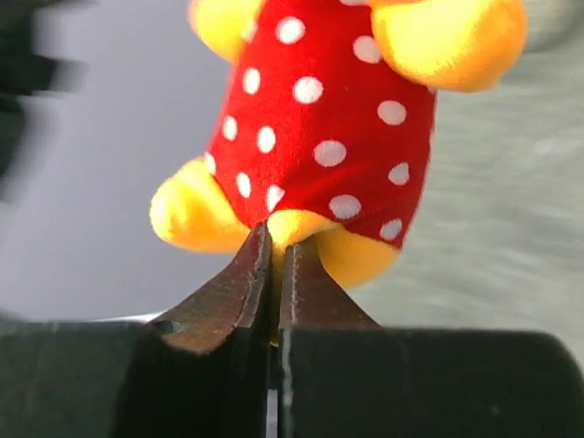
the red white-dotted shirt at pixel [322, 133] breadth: 6.3 cm.
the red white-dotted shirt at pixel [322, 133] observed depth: 13.1 cm.
